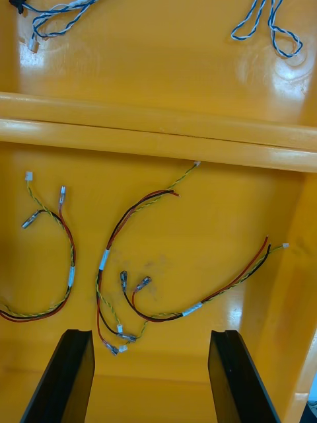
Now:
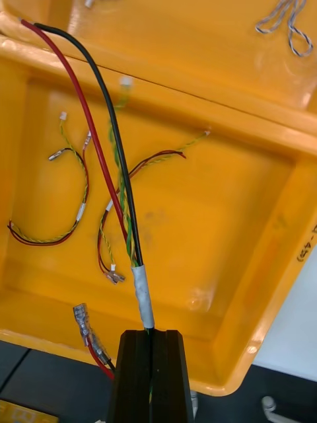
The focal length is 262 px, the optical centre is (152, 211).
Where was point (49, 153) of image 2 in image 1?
[22, 220]
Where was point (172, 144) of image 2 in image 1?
[160, 183]
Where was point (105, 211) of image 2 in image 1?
[99, 271]
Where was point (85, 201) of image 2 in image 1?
[74, 264]
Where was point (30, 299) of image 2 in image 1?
[34, 379]
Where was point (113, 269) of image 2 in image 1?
[120, 330]
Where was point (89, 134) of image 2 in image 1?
[62, 191]
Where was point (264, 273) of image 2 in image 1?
[293, 309]
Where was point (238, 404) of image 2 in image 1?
hidden
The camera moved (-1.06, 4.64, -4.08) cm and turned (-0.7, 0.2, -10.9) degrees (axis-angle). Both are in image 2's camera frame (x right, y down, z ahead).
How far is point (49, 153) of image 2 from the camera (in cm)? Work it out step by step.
Match in image 1: (22, 220)
Lens distortion: small
Corrected for the turn = (22, 220) rotated by (0.7, -0.2, 10.9) degrees = (22, 192)
Disparity in y = 192 - 153 = 39 px
Pixels from centre = 192 - 211 = -19 px
Depth = (focal length × move down - pixels from centre × move ahead) / disparity = (262 × 4.64 - (-19) × (-4.08)) / 39 = (1215.68 - 77.52) / 39 = 1138.16 / 39 = 29.2 cm
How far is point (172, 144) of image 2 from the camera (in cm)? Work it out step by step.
Match in image 1: (160, 183)
Lens distortion: small
Corrected for the turn = (160, 183) rotated by (0.7, -0.2, 10.9) degrees = (165, 182)
Disparity in y = 182 - 144 = 38 px
Pixels from centre = 182 - 211 = -29 px
Depth = (focal length × move down - pixels from centre × move ahead) / disparity = (262 × 4.64 - (-29) × (-4.08)) / 38 = (1215.68 - 118.32) / 38 = 1097.36 / 38 = 28.9 cm
